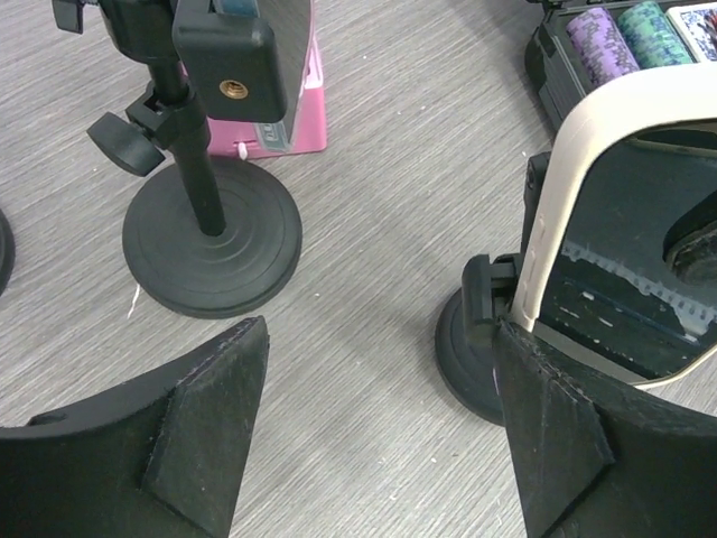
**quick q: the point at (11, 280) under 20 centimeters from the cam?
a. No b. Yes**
a

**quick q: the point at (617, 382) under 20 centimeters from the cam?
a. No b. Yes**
b

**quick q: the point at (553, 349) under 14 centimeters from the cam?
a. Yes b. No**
a

